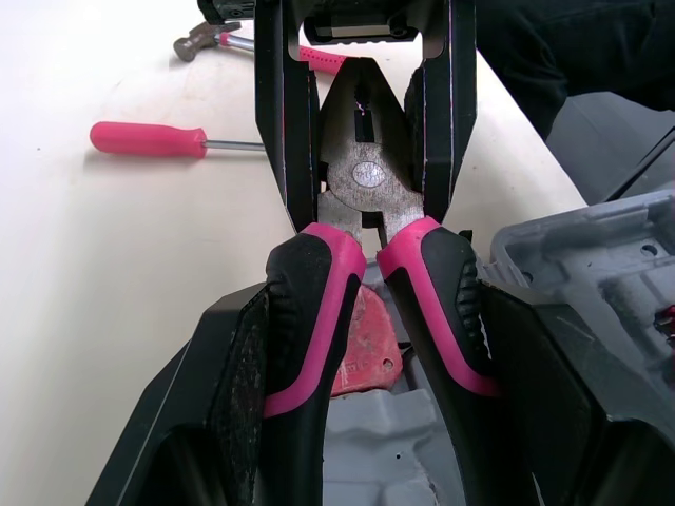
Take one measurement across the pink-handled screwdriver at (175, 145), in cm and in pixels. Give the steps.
Actual size ≈ 2.2 cm
Edges: (175, 157), (177, 128)
Size in pixels = sqrt((177 - 175)^2 + (157 - 128)^2) = 29 px
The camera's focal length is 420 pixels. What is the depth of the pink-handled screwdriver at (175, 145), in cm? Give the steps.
Distance = focal length * actual size / size in pixels = 420 * 2.2 / 29 = 31.9 cm
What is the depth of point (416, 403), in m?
0.178
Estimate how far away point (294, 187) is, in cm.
10.3
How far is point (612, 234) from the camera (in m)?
0.212
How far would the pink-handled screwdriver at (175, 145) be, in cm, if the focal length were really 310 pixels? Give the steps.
Distance = focal length * actual size / size in pixels = 310 * 2.2 / 29 = 23.5 cm
